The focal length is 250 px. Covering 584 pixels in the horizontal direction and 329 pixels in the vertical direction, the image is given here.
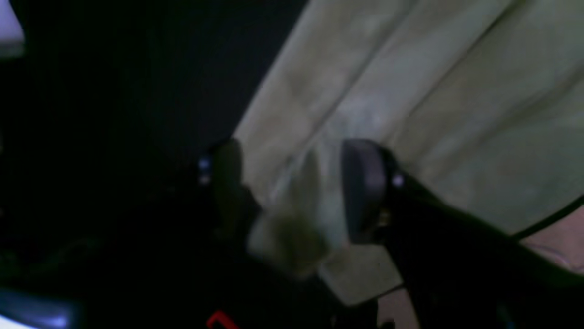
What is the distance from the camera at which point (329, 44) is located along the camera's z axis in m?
0.144

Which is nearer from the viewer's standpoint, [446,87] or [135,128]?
[446,87]

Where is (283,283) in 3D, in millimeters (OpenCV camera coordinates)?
(-13, 110, 234)

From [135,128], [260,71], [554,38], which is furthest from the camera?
[135,128]

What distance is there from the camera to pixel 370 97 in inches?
5.70

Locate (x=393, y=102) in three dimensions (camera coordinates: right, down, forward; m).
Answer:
(0.054, -0.036, 0.139)

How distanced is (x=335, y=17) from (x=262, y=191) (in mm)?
134

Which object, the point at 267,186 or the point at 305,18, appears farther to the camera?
the point at 267,186

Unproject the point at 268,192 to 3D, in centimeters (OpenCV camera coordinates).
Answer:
(-2.3, 2.1, 20.2)

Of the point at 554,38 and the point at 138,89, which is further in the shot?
the point at 138,89

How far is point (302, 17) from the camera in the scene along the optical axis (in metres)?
0.143

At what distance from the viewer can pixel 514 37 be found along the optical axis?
0.113 metres

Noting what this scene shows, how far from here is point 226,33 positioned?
166 mm

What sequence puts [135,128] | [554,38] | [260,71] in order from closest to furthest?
1. [554,38]
2. [260,71]
3. [135,128]

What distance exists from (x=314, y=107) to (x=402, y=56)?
0.058 m

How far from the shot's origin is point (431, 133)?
142mm

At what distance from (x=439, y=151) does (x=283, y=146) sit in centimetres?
10.0

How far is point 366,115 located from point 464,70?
0.173ft

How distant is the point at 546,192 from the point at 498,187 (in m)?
0.022

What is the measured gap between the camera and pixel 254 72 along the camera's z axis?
0.168m

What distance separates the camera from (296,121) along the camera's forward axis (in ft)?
0.558

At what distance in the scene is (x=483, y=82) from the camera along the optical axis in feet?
0.407

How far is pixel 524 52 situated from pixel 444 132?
49mm
